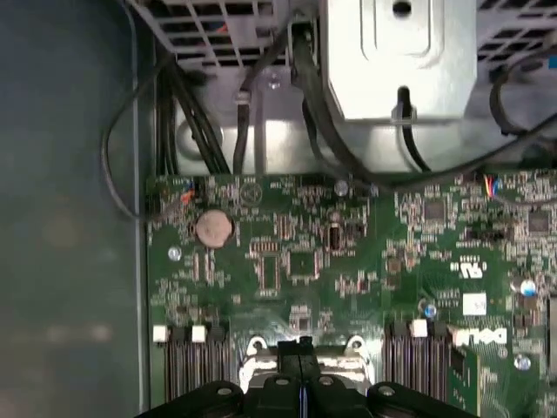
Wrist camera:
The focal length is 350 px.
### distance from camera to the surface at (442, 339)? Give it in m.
Depth: 0.187 m.

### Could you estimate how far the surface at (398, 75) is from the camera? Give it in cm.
Around 11.1 cm.

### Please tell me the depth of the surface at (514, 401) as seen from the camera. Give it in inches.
7.6 in from the camera.

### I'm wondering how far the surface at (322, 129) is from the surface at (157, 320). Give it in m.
Best guess: 0.142 m.

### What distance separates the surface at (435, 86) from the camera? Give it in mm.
About 111 mm.

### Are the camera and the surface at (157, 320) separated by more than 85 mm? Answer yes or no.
Yes.

